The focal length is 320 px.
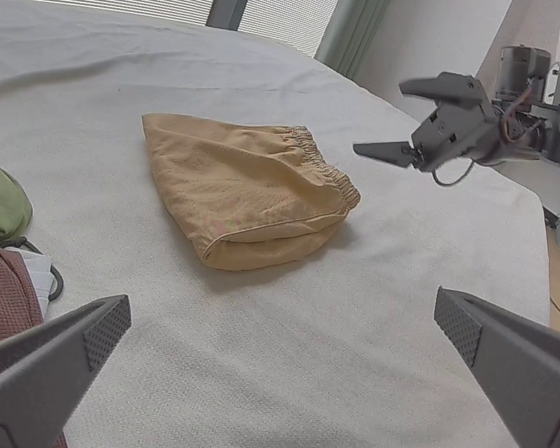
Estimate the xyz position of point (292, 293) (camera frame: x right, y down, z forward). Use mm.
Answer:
(12, 70, 327)

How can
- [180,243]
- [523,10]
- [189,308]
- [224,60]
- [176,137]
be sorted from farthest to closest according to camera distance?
[523,10], [224,60], [176,137], [180,243], [189,308]

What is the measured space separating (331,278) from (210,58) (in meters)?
0.735

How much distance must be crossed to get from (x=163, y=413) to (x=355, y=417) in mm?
144

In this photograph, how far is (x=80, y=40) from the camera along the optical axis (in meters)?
0.580

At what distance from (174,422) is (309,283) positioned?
0.188m

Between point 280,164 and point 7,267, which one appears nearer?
point 7,267

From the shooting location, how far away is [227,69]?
0.789 m

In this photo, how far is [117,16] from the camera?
2.785ft

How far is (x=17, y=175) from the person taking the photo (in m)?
0.274

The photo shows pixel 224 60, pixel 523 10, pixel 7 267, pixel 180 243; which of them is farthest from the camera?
pixel 523 10

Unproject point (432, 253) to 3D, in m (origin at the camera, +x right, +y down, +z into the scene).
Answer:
(0.230, 0.053, 0.476)

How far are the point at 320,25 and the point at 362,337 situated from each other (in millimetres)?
1909

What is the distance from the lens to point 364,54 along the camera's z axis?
1954 millimetres

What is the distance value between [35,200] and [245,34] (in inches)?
55.75

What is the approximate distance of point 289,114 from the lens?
0.691m

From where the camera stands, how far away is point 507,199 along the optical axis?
834 millimetres

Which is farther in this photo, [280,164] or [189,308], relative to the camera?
[280,164]

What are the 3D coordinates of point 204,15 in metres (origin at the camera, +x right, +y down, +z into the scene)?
(-0.370, -0.982, 1.311)

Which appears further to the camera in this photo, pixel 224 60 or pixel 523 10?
pixel 523 10

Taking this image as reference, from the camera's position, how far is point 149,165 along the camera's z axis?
37.6 centimetres

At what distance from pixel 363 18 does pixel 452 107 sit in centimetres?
190.3

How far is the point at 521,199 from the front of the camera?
35.43 inches
